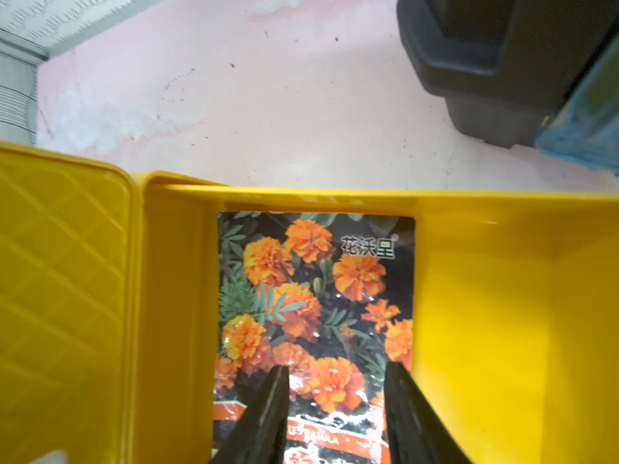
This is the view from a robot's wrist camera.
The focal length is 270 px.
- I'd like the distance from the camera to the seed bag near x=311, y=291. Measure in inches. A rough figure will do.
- approximately 6 inches
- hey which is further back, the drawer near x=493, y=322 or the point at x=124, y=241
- the drawer near x=493, y=322
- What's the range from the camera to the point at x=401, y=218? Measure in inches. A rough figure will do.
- approximately 5 inches
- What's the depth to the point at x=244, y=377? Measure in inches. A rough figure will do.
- approximately 6 inches
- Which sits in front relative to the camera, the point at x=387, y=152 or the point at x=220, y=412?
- the point at x=220, y=412
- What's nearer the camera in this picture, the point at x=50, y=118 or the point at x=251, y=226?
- the point at x=251, y=226
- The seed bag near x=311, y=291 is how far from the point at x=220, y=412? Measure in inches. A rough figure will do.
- approximately 3 inches
